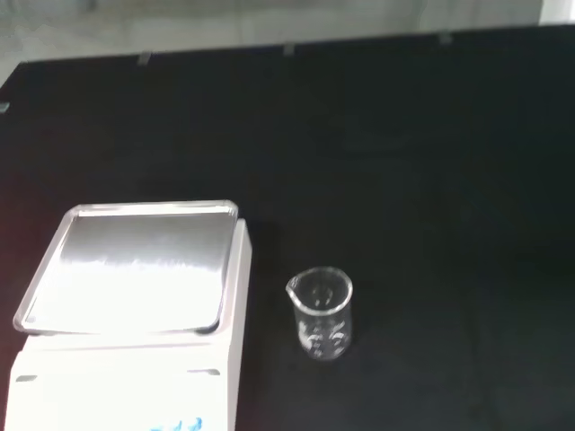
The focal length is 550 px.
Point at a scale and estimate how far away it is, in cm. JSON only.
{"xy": [130, 313], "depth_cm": 48.6}
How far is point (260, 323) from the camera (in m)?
0.549
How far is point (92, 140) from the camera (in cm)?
80.5
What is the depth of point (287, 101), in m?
0.836
